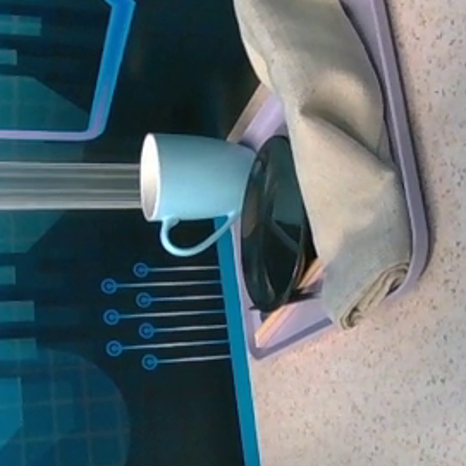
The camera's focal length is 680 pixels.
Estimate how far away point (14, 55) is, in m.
0.580
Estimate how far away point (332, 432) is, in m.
0.533
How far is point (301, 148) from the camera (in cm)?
43.5
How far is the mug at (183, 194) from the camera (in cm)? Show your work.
True span ≈ 10.1 cm
Endpoints: (141, 189), (241, 203)
Apparent span = sqrt((241 - 141)^2 + (203 - 189)^2) = 101 px
Depth = focal length * true span / apparent span = 680 * 10.1 / 101 = 68.0 cm
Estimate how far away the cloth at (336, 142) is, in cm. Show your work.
True span ≈ 5.9 cm
Endpoints: (294, 156), (385, 128)
Apparent span = sqrt((385 - 294)^2 + (156 - 128)^2) = 95 px
Depth = focal length * true span / apparent span = 680 * 5.9 / 95 = 42.2 cm
